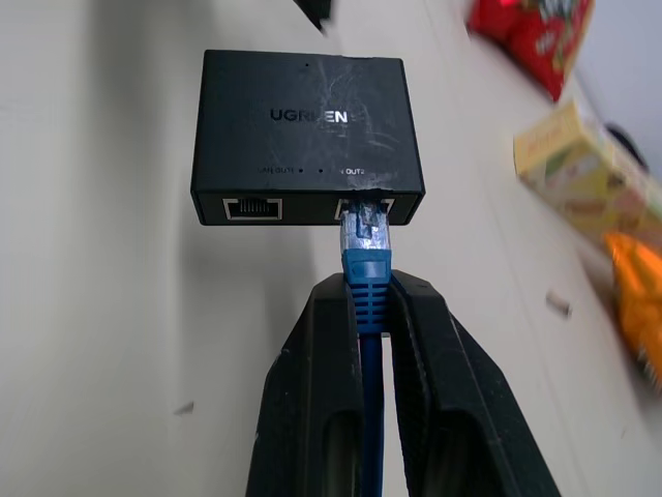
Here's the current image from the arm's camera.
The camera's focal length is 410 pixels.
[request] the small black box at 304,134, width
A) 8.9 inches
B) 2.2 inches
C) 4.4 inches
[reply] B)
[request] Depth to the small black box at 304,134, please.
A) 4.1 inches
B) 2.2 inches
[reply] A)
